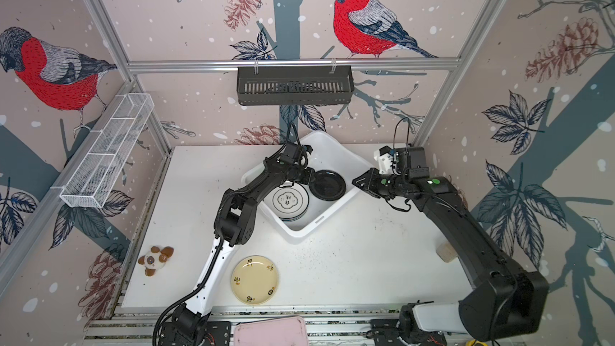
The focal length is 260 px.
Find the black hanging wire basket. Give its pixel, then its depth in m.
(257, 86), 0.956 m
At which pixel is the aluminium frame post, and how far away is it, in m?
(135, 89), 0.983 m
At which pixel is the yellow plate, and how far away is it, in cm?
(255, 280), 85.1 cm
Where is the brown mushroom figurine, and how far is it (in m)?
(153, 259), 0.863 m
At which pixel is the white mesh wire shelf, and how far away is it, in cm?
(108, 144), 81.7 cm
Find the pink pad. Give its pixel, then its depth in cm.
(253, 340), 71.3 cm
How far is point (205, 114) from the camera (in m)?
1.132
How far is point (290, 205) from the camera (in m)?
1.003
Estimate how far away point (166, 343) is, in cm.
73.6
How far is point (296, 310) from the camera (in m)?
0.814
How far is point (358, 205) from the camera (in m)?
1.031
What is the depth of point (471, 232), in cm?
48.0
